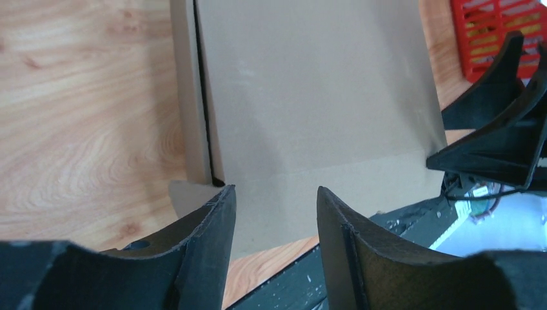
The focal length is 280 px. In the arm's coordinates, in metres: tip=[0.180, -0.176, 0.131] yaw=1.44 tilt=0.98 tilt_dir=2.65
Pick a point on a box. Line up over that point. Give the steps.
Box: pixel (310, 111)
Going straight down, the gripper lands at: (243, 182)
Gap right in the picture ≈ 0.055 m
Gap up in the picture ≈ 0.054 m
Picture right, in the arm's axes = (cos(yaw), sin(yaw)) = (cos(1.44), sin(1.44)) = (0.130, 0.991)
Picture up, in the arm's axes = (-sin(yaw), cos(yaw)) = (-0.991, 0.130)
Move = gap right * picture right + gap up * picture up = 0.055 * (0.130, 0.991) + 0.054 * (-0.991, 0.130) = (-0.046, 0.062) m
Target = tip + move = (0.180, -0.176) + (-0.046, 0.062) = (0.134, -0.114) m
Length of the move = sqrt((-0.046)^2 + 0.062^2) = 0.077 m
Lined up to begin with (within 0.02 m)? 0.077 >= 0.02, so no
